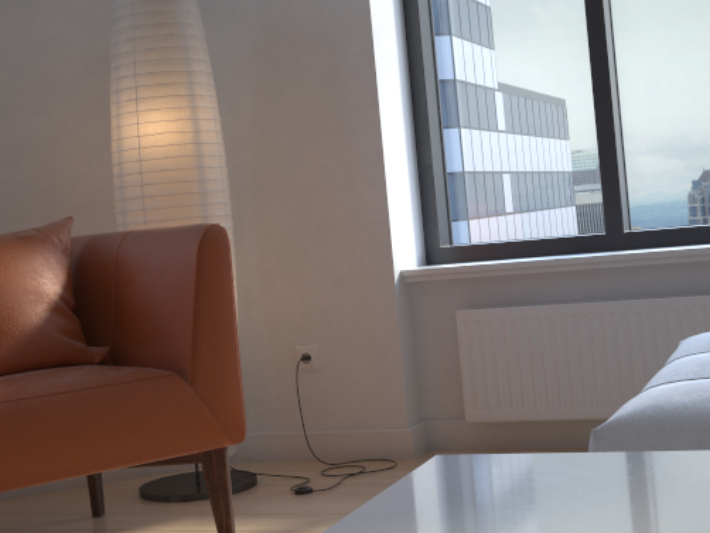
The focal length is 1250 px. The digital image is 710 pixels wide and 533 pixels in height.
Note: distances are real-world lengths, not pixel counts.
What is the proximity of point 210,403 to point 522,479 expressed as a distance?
1.61 meters

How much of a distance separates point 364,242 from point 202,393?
120cm

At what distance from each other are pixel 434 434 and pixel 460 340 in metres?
0.36

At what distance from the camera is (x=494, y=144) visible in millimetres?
4351

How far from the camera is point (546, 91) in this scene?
427cm

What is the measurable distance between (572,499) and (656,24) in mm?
3074

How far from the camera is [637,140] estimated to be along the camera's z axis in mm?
4177

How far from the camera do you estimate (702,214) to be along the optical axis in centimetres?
412

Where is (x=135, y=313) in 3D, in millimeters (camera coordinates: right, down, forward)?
(-555, 117, 3159)

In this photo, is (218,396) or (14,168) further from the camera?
(14,168)

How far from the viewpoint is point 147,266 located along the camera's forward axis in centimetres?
314

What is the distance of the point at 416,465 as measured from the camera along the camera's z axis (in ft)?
12.8

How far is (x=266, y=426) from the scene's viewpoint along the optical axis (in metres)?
4.21

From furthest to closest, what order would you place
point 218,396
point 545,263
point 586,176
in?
point 586,176
point 545,263
point 218,396

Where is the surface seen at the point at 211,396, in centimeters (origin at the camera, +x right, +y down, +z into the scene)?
(-34, 31, 298)

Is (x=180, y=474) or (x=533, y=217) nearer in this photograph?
(x=180, y=474)

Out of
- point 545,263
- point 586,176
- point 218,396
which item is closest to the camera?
point 218,396

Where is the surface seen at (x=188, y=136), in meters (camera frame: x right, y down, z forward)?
(-0.49, -0.38, 3.67)

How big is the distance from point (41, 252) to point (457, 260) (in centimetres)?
159

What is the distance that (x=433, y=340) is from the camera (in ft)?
13.6

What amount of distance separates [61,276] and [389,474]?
1.21m

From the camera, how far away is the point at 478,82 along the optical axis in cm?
436

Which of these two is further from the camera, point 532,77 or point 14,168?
point 532,77
